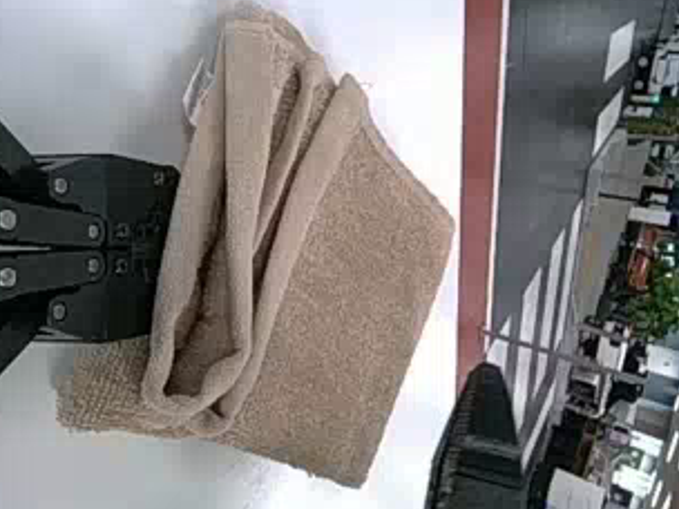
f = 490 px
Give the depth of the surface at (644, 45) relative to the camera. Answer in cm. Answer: It's roughly 796.1 centimeters from the lens.
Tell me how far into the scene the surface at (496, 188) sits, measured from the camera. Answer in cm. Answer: Roughly 330.1 centimeters from the viewpoint.
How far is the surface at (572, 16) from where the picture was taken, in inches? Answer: Around 154.1 inches.
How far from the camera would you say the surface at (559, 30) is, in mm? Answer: 3686 millimeters, roughly.
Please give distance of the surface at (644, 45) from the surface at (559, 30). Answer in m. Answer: Around 5.852 meters.
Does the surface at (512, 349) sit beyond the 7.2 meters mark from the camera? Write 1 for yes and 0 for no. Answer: 0
